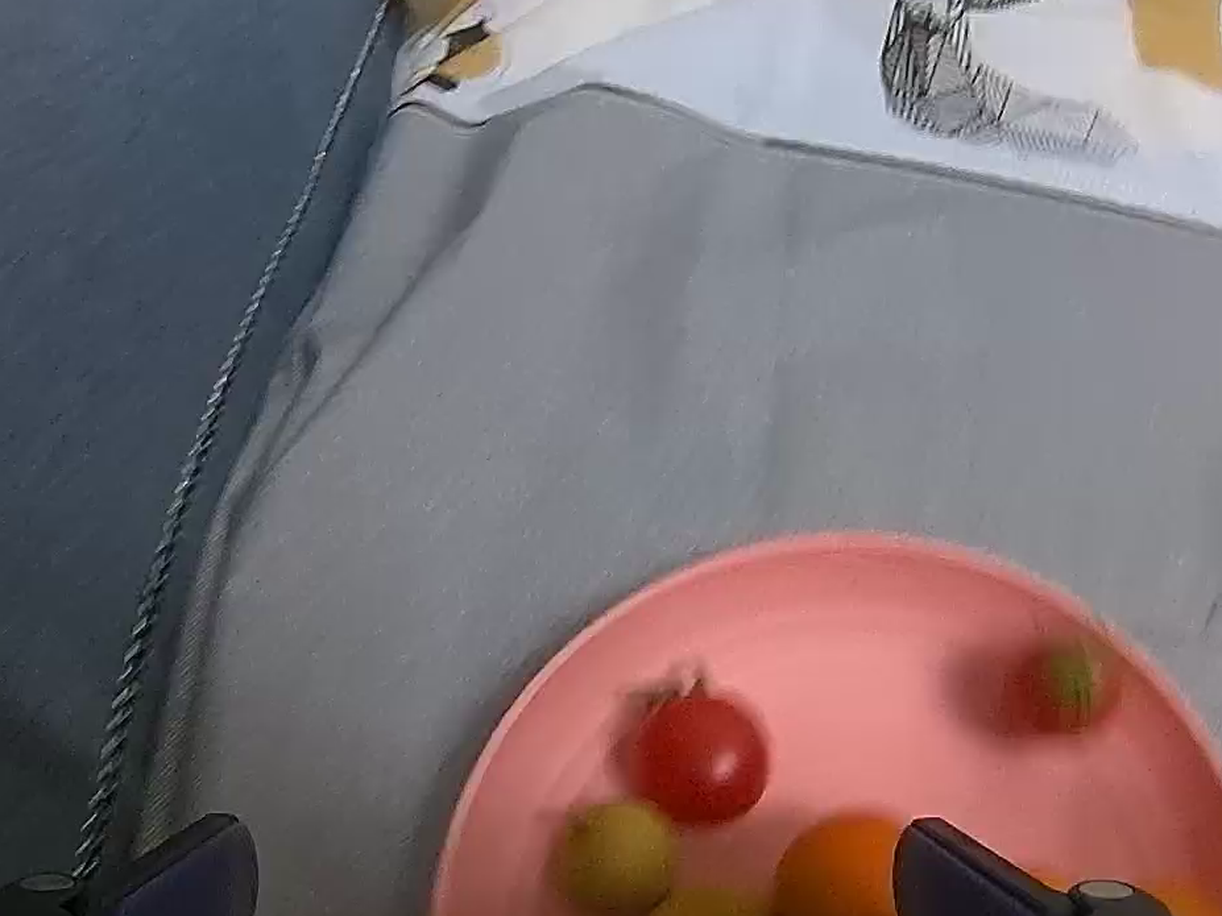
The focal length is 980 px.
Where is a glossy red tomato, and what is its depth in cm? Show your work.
Position in the image: (699, 751)
Endpoints: (645, 715), (757, 799)
Size in the image = sqrt((757 - 645)^2 + (799 - 715)^2) = 140 px
True size: about 3.2 cm
Distance from the camera = focal length * true size / size in the image = 980 * 3.2 / 140 = 22.4 cm
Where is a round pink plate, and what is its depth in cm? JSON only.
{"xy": [874, 655], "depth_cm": 24.1}
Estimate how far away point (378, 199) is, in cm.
34.3
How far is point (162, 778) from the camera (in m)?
0.213
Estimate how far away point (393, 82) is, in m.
0.386
